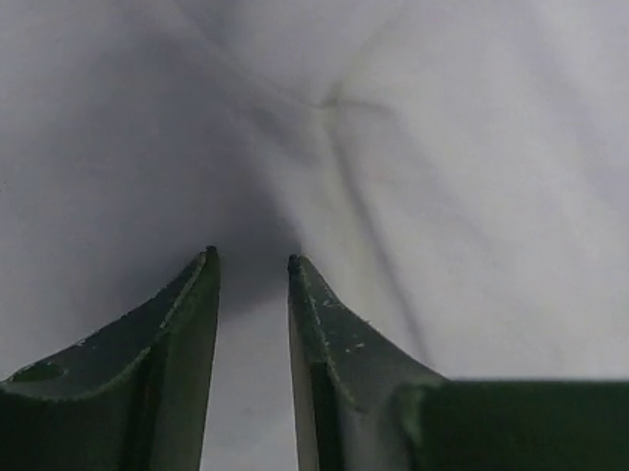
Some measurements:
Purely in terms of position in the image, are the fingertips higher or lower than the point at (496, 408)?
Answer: higher
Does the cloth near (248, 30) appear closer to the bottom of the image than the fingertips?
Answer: no
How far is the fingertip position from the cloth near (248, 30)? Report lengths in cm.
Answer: 5.9
